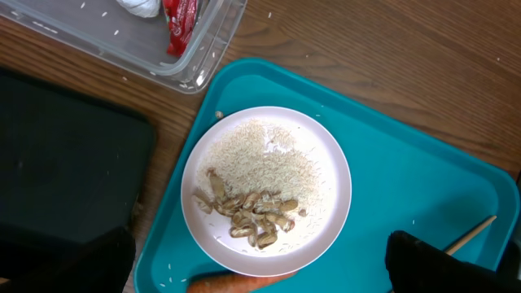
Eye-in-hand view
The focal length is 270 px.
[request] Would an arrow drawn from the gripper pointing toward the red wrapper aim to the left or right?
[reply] left
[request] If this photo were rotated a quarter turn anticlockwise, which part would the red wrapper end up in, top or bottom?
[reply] bottom
